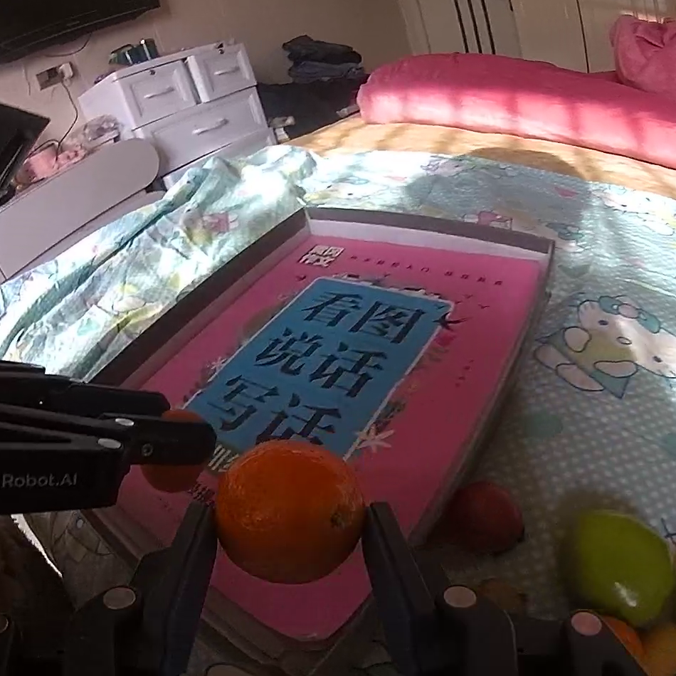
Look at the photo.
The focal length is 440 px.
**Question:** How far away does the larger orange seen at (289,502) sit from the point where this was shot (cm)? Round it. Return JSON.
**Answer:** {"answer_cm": 10}

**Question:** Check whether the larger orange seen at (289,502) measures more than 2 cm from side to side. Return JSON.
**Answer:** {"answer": true}

